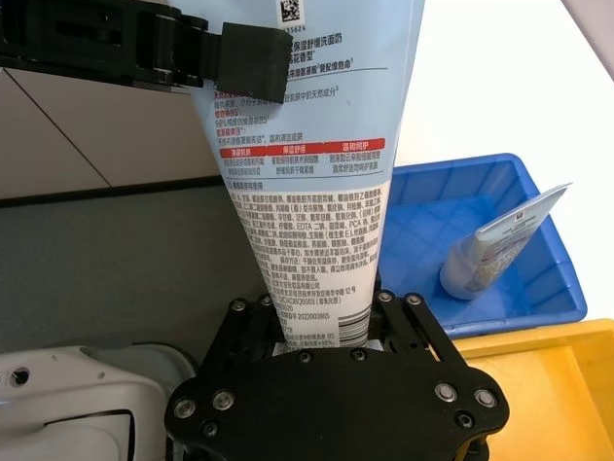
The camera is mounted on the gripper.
For this image, determine the depth of pixel <567, 174>. Answer in inches. Return JSON.
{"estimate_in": 18.2}
Find the distance between pixel <241, 339> and the camera. Answer in inches. Return JSON.
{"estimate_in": 5.5}
how far away is pixel <568, 64> from pixel <371, 142>
Answer in inches. Return JSON.
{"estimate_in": 23.2}
need distance pixel <288, 279> to pixel <567, 174>
Answer in inches. Return JSON.
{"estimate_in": 18.7}
distance camera pixel <371, 142>
Answer in inches. Return JSON.
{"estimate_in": 3.9}
